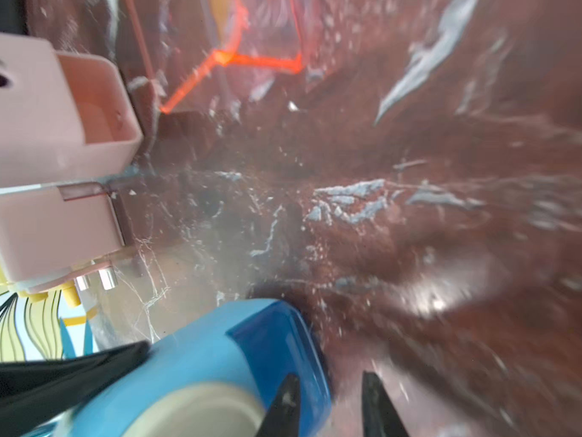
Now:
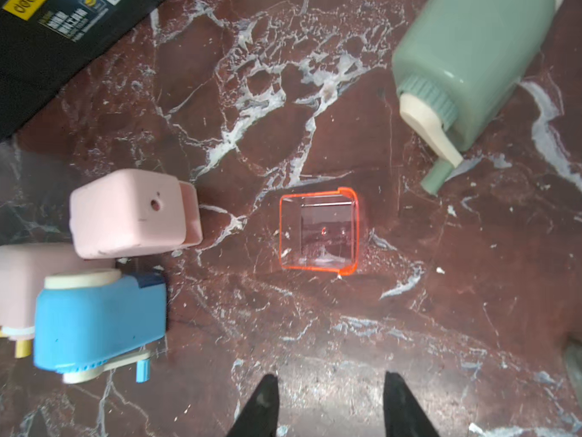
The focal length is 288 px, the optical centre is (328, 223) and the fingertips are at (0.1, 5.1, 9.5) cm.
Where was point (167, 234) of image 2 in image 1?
[38, 123]
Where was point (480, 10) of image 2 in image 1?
out of view
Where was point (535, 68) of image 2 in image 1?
out of view
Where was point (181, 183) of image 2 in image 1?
[69, 54]
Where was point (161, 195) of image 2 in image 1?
[6, 64]
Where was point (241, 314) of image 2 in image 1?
[203, 227]
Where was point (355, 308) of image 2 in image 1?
[333, 165]
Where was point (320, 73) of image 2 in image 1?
out of view
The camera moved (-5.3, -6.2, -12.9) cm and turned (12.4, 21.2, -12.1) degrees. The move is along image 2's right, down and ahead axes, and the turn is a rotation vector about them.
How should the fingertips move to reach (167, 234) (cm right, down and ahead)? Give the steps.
Match in image 1: (38, 123)
Lens distortion: small
Corrected for the turn = (38, 123) rotated by (-12.4, -21.2, 12.1) degrees = (-213, 46)
Parallax in x = -213 − 167 = -380 px
Pixels from centre = -213 − 328 = -541 px
Depth = (focal length × move right − pixels from centre × move ahead) / parallax = (288 × (-5.3) − (-541) × (-12.9)) / (-380) = (-1526.4 − 6978.9) / (-380) = -8505.3 / (-380) = 22.4 cm
Right of the camera ≈ -12.6 cm
Down from the camera ≈ 0.7 cm
From the fingertips = (right, down, depth) − fingertips = (-12.6, 0.7, 22.4) − (0.1, 5.1, 9.5) = (-12.7, -4.4, 12.9) cm
If I closed now, would that point be between the fingertips? no
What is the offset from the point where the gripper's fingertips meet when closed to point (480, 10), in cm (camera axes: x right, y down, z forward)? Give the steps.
Match in image 1: out of view, so can't triangulate
Estimated depth ≈ 12.4 cm
Right of the camera ≈ 6.6 cm
Down from the camera ≈ -8.6 cm
From the fingertips = (right, down, depth) − fingertips = (6.6, -8.6, 12.4) − (0.1, 5.1, 9.5) = (6.5, -13.7, 2.9) cm
If I closed now, would that point be between the fingertips? no
